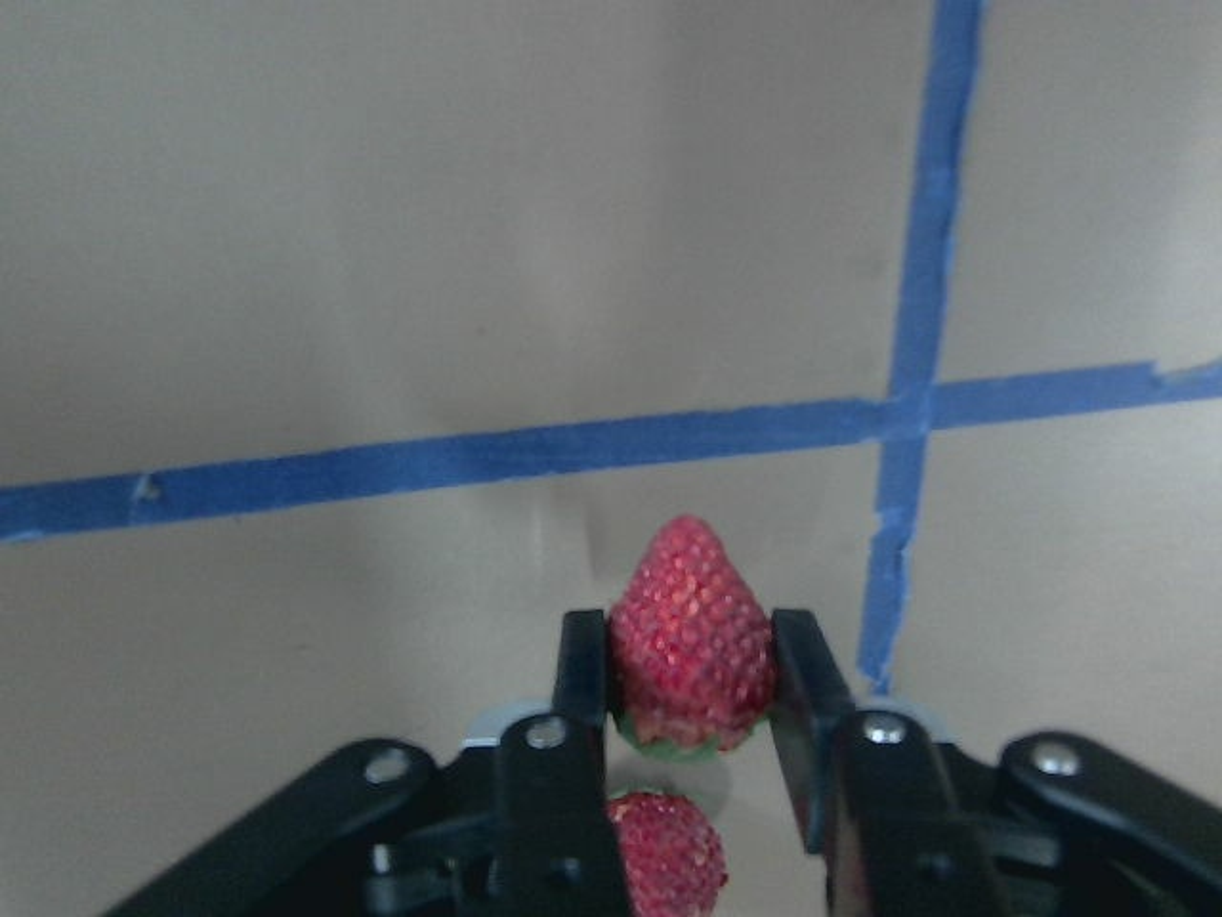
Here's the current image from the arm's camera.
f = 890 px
the strawberry near (694, 663), width
Measure in cm. 2.6
What length does the strawberry near (694, 663) have, in cm? 4.0
